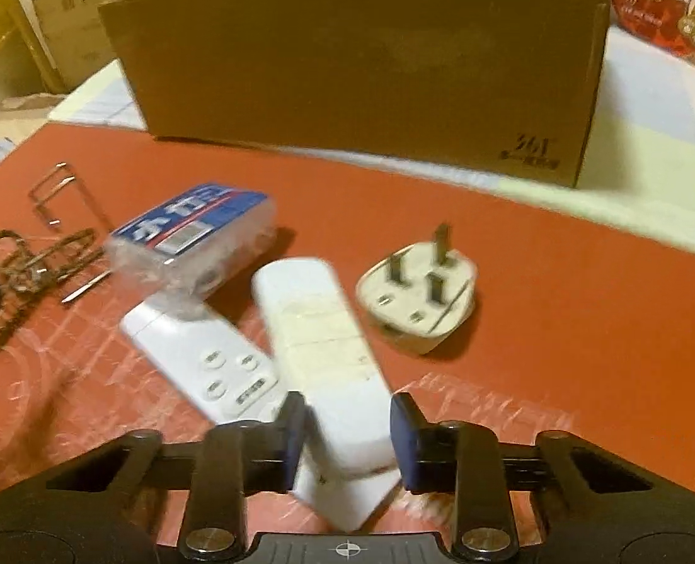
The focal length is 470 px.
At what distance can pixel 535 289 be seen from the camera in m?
0.224

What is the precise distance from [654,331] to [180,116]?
1.148 feet

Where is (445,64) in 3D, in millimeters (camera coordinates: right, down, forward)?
(53, -118, 232)

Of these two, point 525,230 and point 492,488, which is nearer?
point 492,488

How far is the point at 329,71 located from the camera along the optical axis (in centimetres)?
26.2

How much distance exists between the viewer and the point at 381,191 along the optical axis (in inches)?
11.22

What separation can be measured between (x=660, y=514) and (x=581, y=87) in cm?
22.3

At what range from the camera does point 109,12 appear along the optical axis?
268 millimetres

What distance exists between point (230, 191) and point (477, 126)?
14.6 centimetres

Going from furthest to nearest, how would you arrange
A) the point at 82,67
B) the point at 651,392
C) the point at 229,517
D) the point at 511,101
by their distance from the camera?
the point at 82,67 → the point at 511,101 → the point at 651,392 → the point at 229,517

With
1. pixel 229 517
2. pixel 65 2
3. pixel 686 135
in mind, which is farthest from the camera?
pixel 65 2

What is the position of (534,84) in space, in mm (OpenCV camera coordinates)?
(99, -106, 221)

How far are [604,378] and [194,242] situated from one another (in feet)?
0.654

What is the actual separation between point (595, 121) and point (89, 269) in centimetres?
37.6

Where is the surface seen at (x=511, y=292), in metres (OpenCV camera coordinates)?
(0.082, 0.005, 0.226)

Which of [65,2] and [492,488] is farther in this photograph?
[65,2]

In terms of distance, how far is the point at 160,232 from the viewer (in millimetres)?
217

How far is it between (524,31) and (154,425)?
26.2 centimetres

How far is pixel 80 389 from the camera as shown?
215mm

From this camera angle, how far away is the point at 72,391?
0.705ft

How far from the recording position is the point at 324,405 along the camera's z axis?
13.7 cm

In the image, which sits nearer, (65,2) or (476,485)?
(476,485)

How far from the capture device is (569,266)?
23.1 centimetres
